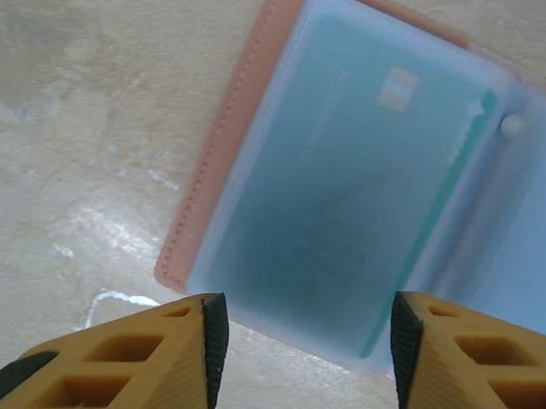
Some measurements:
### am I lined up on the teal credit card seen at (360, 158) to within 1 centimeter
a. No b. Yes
a

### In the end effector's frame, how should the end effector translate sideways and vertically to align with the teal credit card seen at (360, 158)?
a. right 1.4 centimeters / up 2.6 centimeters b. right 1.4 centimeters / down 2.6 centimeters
a

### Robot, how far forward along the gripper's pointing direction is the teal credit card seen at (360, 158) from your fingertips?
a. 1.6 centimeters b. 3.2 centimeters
b

